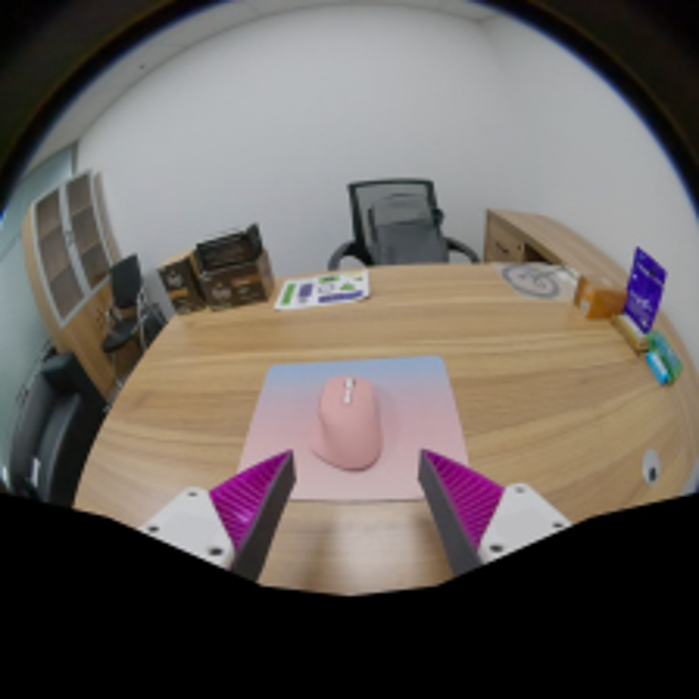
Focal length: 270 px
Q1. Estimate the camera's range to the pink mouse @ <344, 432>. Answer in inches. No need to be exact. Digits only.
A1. 11

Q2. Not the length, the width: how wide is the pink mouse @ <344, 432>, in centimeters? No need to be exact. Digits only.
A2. 7

